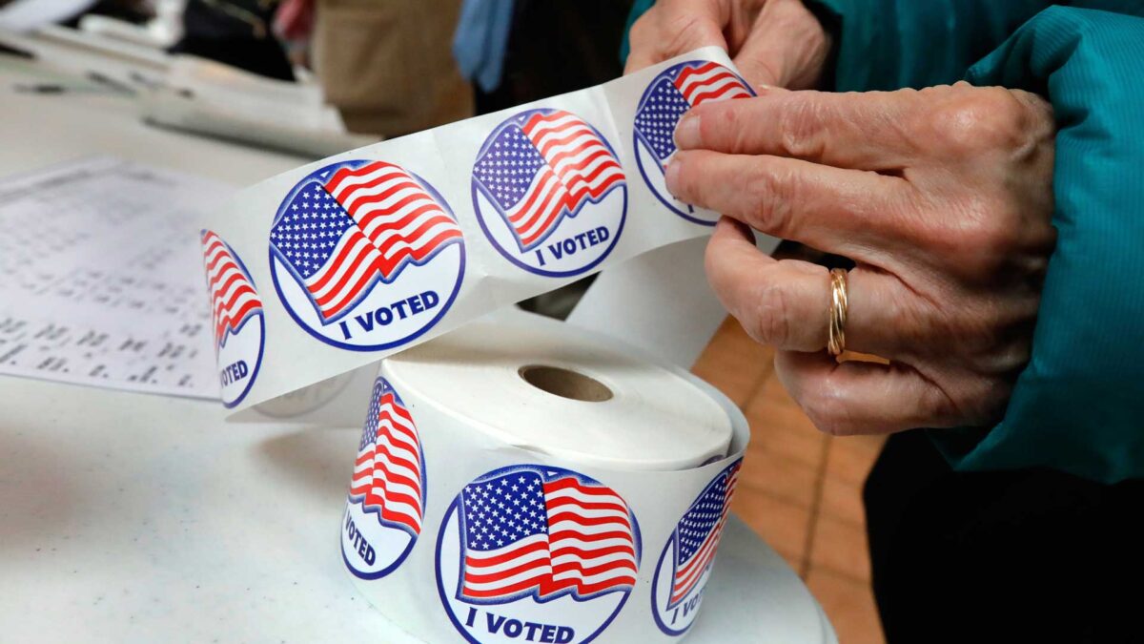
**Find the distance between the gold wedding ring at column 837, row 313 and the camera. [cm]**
~29.1 centimetres.

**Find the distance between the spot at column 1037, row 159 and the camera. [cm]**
~27.9 centimetres.

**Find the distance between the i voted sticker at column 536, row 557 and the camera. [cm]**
~28.3 centimetres.

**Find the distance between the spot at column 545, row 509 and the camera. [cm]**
~28.3 centimetres.

